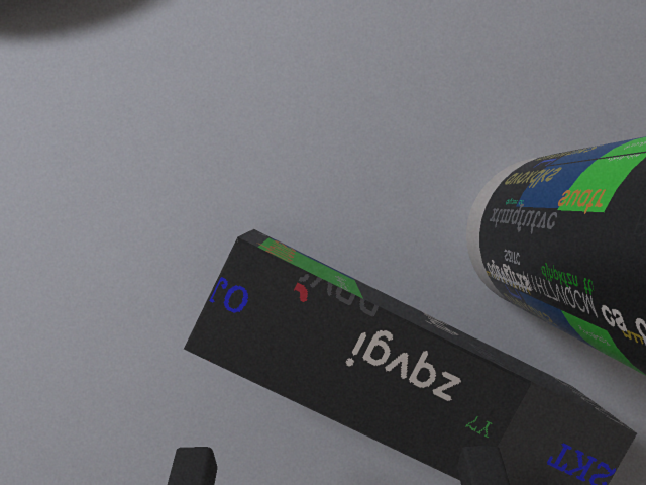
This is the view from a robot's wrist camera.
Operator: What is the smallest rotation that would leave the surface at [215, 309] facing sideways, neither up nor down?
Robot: 90 deg
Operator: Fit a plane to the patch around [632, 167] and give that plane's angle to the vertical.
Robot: 0 deg
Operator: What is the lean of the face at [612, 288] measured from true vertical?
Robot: 0 deg
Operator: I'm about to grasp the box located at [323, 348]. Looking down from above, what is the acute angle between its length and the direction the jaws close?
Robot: 27 deg
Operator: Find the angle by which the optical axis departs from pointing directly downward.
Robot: 5 deg
